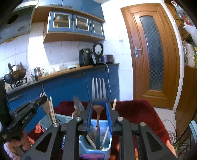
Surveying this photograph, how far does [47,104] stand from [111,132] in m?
0.205

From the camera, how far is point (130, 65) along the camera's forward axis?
119.0 cm

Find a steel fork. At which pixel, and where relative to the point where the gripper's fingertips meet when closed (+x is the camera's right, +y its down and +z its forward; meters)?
(99, 99), offset (0.000, -0.011, 0.002)

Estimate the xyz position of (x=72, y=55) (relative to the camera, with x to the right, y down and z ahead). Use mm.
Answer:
(-456, -517, 1185)

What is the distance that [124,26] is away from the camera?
98.7 cm

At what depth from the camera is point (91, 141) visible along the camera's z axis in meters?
0.147

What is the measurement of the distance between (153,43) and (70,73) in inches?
48.98

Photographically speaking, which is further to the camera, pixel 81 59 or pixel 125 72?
pixel 125 72

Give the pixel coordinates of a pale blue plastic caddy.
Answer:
[107,146]

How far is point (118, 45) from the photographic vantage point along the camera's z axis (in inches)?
47.67

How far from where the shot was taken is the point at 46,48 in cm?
82.3

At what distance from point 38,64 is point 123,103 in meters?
1.130

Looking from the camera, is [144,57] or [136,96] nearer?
[144,57]

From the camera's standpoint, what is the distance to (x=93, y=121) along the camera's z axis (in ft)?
0.533

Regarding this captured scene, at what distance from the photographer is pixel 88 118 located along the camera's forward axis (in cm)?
8.0

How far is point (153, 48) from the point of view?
821 mm

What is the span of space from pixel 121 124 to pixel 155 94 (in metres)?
1.328

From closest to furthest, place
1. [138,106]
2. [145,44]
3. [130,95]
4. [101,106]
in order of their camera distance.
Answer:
[101,106]
[138,106]
[145,44]
[130,95]

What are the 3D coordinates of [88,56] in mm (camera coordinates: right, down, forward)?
(-157, -430, 1040)
